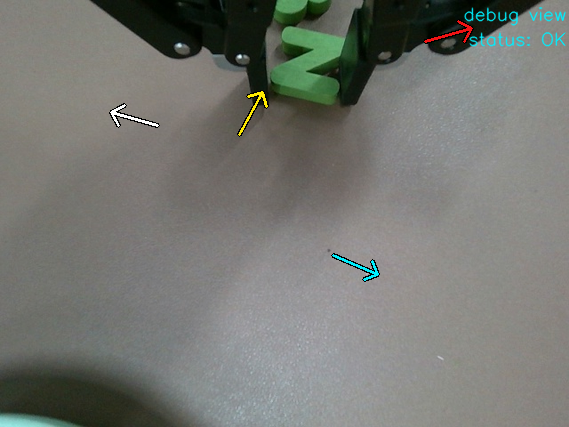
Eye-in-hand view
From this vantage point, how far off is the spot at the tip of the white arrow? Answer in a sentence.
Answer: It's roughly 6.4 inches from the lens.
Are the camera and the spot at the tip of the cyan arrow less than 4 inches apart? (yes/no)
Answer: No
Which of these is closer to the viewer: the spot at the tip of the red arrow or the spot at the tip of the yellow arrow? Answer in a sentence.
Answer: The spot at the tip of the red arrow sits closer.
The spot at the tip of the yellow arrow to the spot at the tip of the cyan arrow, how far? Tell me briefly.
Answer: Best guess: 3.6 inches.
